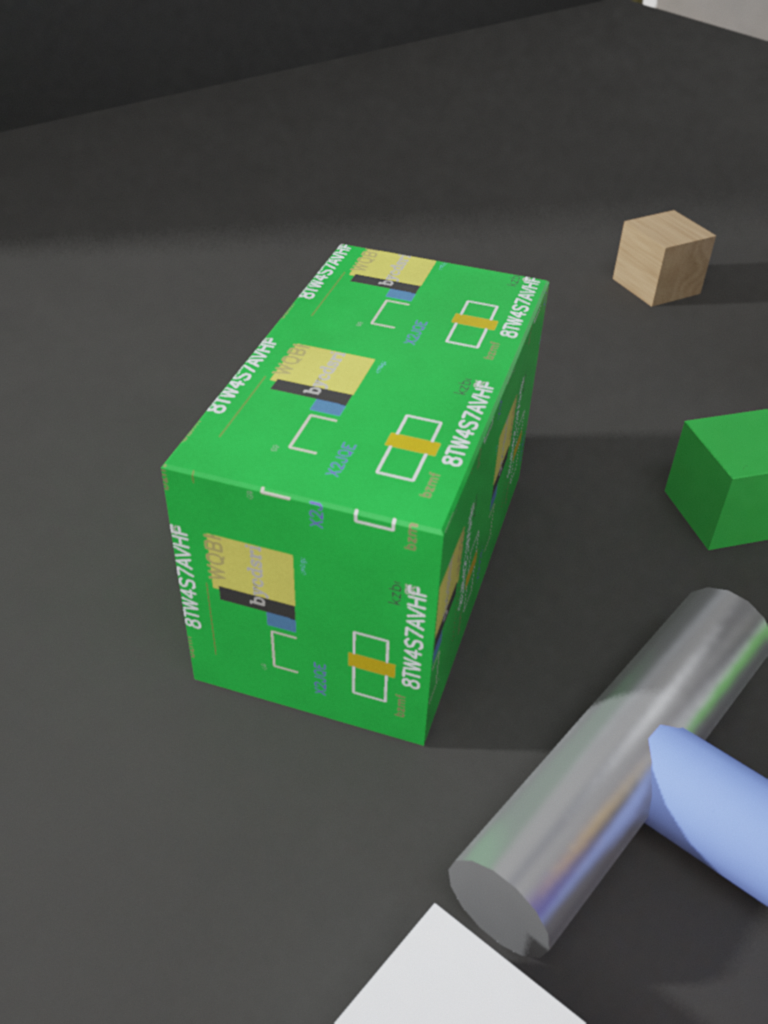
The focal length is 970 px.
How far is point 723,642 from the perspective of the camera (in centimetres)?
25.5

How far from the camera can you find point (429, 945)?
7.67 inches

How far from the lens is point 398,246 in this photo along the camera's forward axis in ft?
1.560

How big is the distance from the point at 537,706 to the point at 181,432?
0.554 ft

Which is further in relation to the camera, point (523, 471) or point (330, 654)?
point (523, 471)

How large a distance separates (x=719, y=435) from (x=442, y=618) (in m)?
0.133

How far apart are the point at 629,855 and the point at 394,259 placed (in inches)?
7.16

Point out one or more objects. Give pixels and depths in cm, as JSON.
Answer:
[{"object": "hammer", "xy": [630, 782], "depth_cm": 22.4}]

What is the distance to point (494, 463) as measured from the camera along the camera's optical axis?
265mm

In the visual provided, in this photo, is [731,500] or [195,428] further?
[731,500]

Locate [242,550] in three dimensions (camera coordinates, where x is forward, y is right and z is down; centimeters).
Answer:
(23.1, -3.4, 0.9)

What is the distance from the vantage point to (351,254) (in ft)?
0.989

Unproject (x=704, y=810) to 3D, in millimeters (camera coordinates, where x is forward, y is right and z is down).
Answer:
(222, 73, 68)

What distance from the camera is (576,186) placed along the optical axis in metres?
0.536

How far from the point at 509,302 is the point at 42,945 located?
0.668 feet

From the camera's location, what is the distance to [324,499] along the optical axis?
0.214m

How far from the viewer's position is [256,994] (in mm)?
210

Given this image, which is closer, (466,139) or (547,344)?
(547,344)
